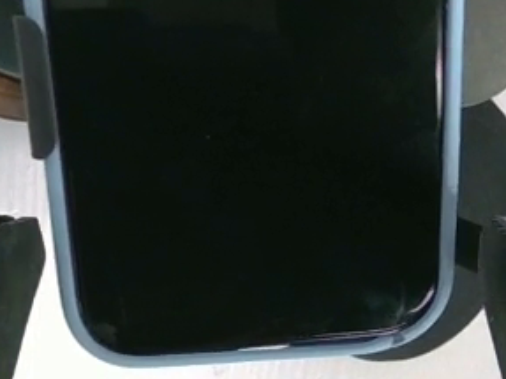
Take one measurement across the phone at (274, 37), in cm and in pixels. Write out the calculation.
Real size ≈ 7.4 cm
Opposite edges: (44, 37), (462, 37)
Size in the image = 462 - 44 = 418 px
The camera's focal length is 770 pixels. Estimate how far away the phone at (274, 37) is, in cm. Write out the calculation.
Depth = focal length * real size / size in the image = 770 * 7.4 / 418 = 13.6 cm
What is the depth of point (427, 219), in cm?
14.9
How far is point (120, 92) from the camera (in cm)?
13.2
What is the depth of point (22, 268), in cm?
14.1
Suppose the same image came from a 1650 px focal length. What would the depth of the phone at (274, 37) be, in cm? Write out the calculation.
Depth = focal length * real size / size in the image = 1650 * 7.4 / 418 = 29.2 cm
